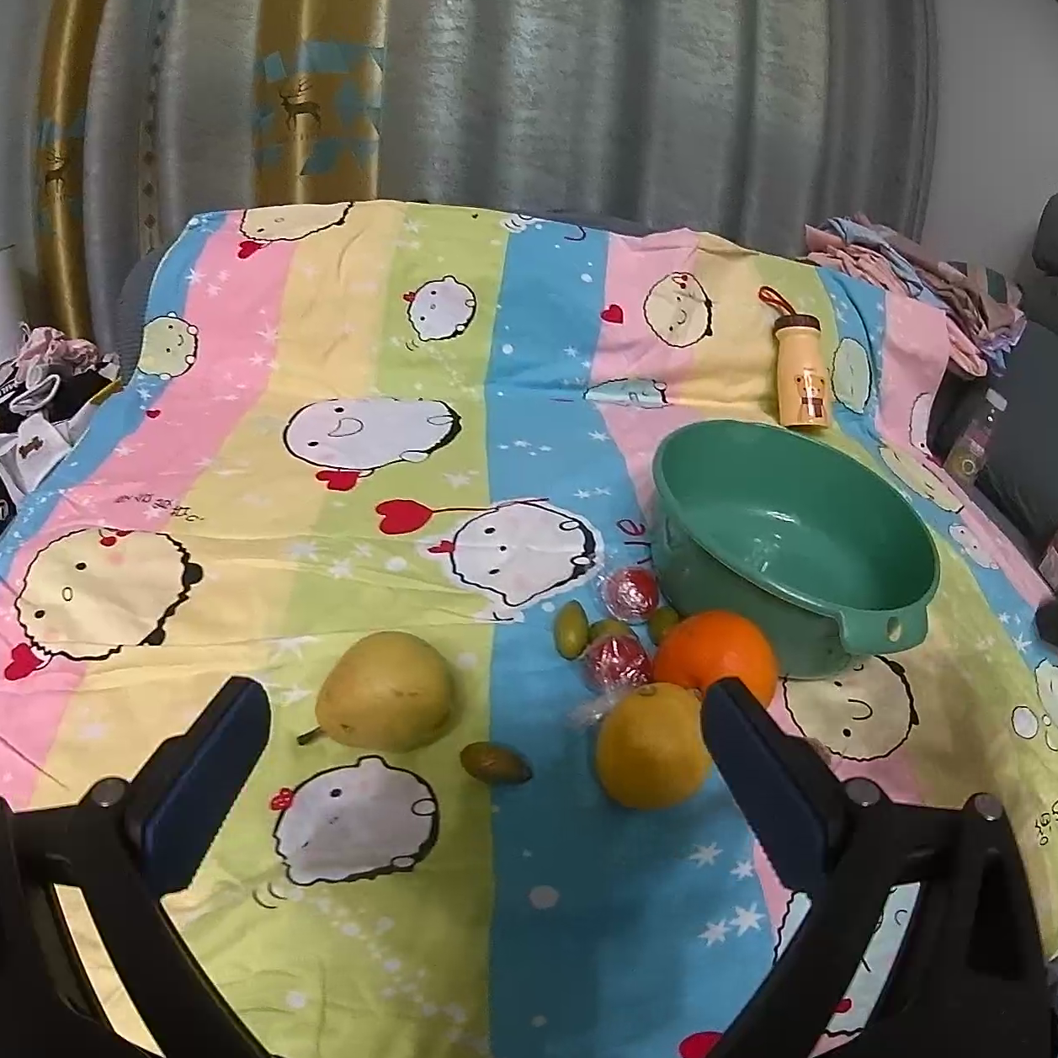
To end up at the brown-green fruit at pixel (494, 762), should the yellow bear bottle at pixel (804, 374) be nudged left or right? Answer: left
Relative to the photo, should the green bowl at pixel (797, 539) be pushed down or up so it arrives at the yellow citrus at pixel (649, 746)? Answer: down
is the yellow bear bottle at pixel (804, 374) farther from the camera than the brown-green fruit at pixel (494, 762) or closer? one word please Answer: farther
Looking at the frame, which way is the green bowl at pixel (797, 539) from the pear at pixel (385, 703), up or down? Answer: up
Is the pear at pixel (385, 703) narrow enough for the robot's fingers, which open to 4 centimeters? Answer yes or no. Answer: no
